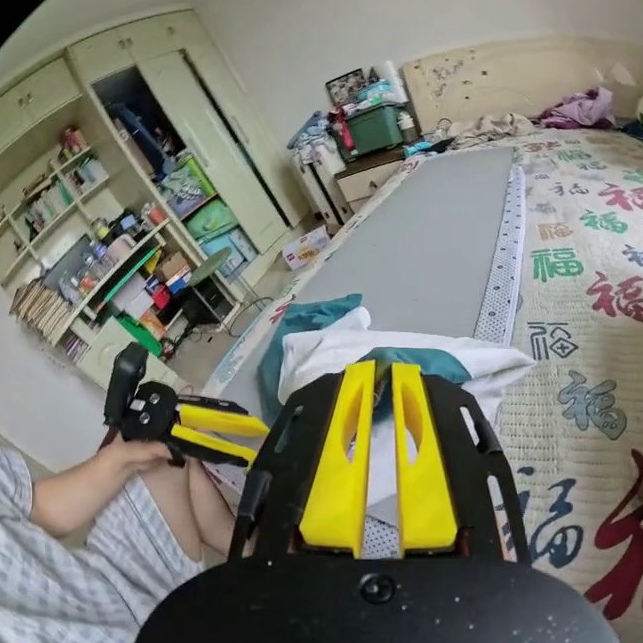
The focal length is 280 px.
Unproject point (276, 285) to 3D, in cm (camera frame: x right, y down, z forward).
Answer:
(-42.8, -34.3, 271.2)

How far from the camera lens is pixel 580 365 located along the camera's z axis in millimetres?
289

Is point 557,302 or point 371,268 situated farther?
point 371,268

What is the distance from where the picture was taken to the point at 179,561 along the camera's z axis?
0.399 meters

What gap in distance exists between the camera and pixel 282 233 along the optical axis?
3284 millimetres

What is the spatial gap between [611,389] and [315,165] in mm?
2637

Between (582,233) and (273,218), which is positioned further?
(273,218)

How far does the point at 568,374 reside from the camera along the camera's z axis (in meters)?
0.292

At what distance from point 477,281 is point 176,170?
9.879ft

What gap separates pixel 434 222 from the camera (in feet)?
2.624

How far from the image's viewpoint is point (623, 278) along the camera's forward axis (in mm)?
332

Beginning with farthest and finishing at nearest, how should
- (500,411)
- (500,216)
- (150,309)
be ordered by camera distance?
(150,309)
(500,216)
(500,411)

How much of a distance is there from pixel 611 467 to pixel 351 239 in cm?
95.7

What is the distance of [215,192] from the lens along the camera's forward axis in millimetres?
2692

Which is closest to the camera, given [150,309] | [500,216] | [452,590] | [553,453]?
[452,590]

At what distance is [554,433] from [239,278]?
3005mm

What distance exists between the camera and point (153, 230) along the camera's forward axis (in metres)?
2.298

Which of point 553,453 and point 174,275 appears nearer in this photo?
point 553,453

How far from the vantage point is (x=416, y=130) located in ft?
6.759

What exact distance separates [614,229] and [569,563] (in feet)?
2.366

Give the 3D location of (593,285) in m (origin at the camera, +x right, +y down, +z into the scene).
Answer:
(0.490, -0.095, 0.366)

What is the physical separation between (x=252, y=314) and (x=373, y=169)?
1552 mm

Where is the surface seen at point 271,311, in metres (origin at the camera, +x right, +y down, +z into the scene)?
(-0.157, -0.033, 0.895)
